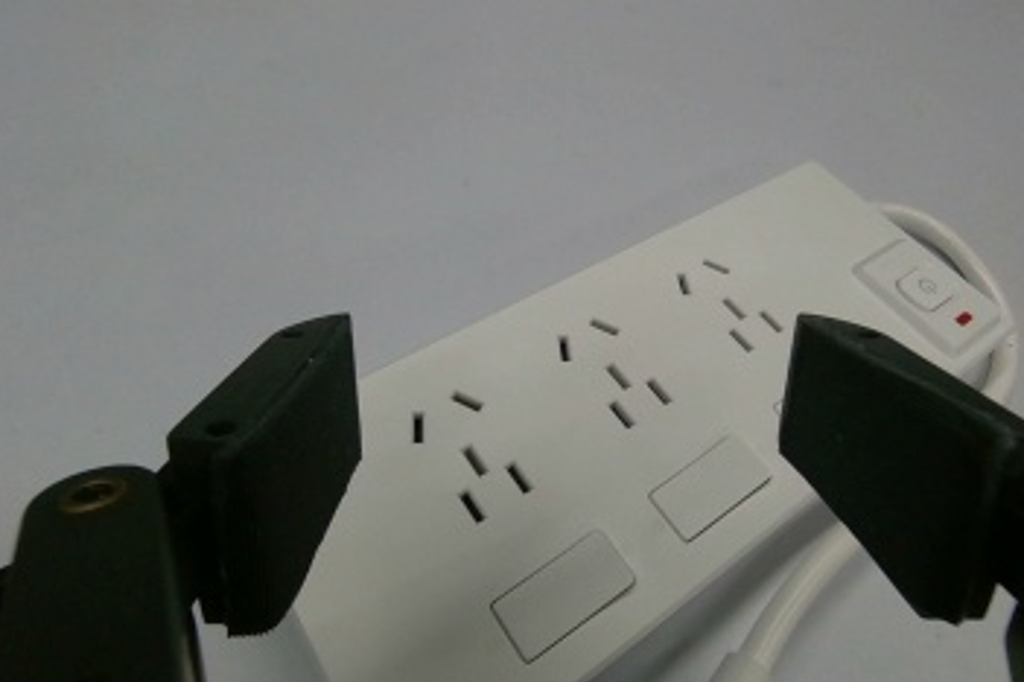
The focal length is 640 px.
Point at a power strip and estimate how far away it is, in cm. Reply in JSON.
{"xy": [576, 479], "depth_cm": 14.8}
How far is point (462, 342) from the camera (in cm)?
16.7
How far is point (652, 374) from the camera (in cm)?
16.7
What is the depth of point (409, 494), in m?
0.143
